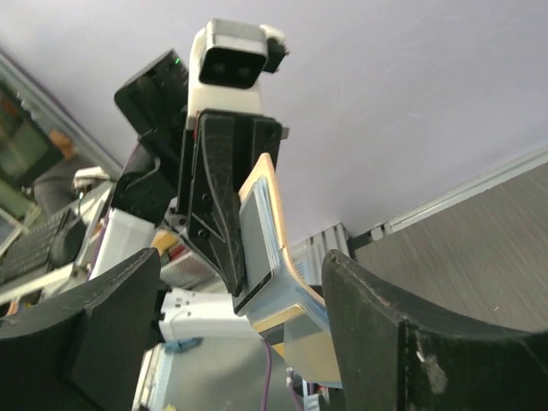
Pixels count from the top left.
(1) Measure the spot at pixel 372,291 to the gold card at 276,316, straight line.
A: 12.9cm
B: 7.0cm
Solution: A
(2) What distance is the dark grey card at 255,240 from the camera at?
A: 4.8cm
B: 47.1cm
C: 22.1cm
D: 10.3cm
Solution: C
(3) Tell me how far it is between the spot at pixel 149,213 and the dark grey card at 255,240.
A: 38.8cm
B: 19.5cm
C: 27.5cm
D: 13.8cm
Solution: B
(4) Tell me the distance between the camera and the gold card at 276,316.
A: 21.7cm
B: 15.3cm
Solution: A
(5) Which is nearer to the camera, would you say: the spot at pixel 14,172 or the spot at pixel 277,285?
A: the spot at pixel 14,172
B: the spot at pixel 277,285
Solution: B
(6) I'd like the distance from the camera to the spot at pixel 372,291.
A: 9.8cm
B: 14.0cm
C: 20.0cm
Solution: A
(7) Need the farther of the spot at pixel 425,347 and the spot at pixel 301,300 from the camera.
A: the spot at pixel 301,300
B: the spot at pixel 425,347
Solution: A
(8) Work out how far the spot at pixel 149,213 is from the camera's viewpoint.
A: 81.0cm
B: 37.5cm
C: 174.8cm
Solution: B
